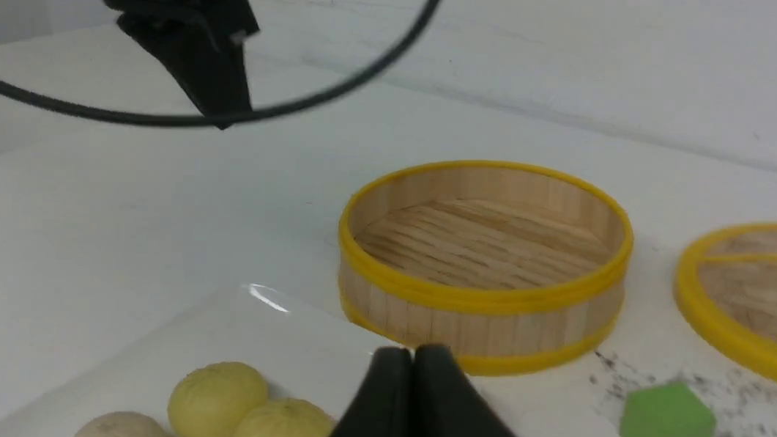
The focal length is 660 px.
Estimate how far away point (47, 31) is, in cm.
148.7
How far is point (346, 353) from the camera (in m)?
0.445
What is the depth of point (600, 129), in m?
0.861
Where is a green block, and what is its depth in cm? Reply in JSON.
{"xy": [668, 421], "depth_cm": 35.8}
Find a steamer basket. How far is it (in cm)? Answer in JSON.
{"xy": [485, 243], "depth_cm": 54.8}
